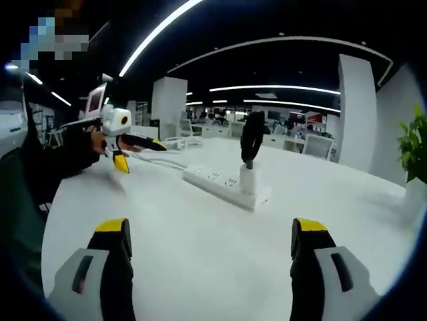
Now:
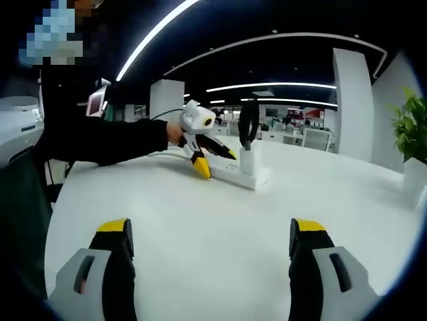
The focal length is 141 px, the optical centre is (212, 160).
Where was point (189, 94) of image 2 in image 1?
[191, 93]
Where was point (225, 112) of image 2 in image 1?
[227, 112]
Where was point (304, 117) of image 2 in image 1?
[306, 121]
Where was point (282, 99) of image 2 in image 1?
[285, 102]
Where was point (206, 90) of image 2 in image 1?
[209, 89]
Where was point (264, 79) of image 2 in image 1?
[268, 81]
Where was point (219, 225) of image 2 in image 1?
[214, 254]
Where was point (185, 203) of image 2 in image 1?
[179, 225]
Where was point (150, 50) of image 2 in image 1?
[154, 47]
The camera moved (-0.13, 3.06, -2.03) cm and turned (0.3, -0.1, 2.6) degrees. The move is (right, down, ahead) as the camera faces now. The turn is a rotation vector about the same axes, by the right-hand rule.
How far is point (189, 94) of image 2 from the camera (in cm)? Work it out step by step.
Same point in image 1: (191, 93)
Lens distortion: too large to triangulate
Depth by eye ≈ 524.3 cm
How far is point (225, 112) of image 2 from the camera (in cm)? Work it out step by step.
Same point in image 1: (227, 112)
Lens distortion: small
Corrected for the turn = (227, 112) rotated by (-0.3, 0.1, -2.6) degrees = (225, 112)
Disparity in x = 225 − 225 = 0 px, too small to triangulate
Depth by eye ≈ 510.4 cm
